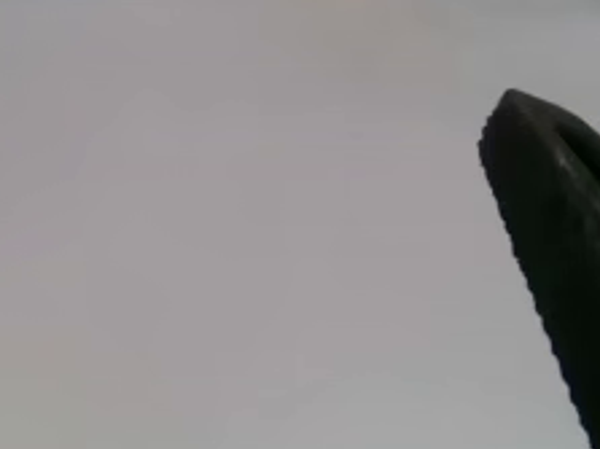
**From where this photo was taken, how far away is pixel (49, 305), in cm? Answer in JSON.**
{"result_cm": 30.5}

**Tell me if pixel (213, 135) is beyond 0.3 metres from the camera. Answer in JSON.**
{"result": true}

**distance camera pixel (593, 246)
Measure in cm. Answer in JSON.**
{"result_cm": 10.4}

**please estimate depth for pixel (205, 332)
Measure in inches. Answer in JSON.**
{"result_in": 12.1}

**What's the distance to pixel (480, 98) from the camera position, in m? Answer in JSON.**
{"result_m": 0.427}

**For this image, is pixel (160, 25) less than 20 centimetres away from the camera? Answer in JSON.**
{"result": false}

